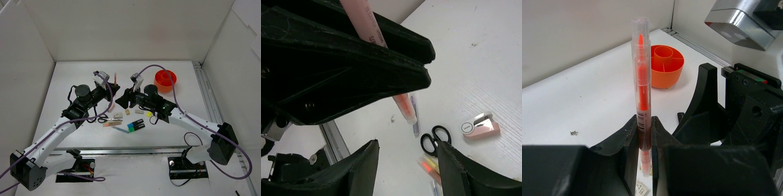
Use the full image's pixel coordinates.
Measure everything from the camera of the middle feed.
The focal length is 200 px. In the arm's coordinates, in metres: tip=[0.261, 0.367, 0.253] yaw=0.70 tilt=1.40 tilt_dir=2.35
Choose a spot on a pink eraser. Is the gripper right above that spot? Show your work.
Pink eraser: at (480, 129)
Going straight down, the gripper lands at: (470, 194)
Offset right in the picture ≈ 0.039 m
Offset up in the picture ≈ 0.106 m
Picture right, in the arm's axes = (cos(yaw), sin(yaw)) = (cos(0.70), sin(0.70)) = (0.765, 0.644)
Picture up, in the arm's axes = (-sin(yaw), cos(yaw)) = (-0.644, 0.765)
Move = offset right × picture right + offset up × picture up = 0.039 × (0.765, 0.644) + 0.106 × (-0.644, 0.765) = (-0.038, 0.106) m
Goal = tip + move = (0.261, 0.367) + (-0.038, 0.106) = (0.223, 0.473) m
Length of the move = √((-0.038)² + 0.106²) = 0.113 m
Lined up (within 0.02 m)? 0.113 ≥ 0.02, so no
